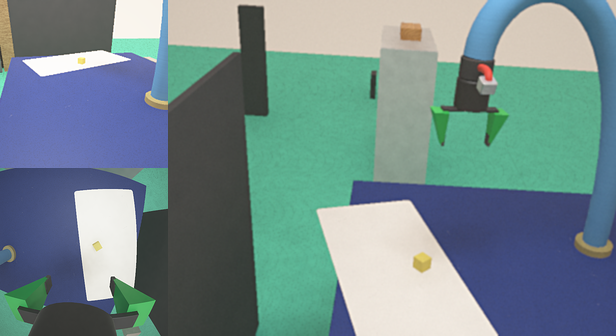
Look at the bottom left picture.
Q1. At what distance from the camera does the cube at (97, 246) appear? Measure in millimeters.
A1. 428 millimeters.

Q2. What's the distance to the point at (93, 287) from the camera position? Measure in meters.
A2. 0.512 meters.

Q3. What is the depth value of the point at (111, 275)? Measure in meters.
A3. 0.494 meters.

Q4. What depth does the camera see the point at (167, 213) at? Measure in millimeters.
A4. 566 millimeters.

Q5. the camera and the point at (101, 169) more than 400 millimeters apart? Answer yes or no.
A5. Yes.

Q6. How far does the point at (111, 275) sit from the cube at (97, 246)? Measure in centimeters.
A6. 17.5 centimeters.

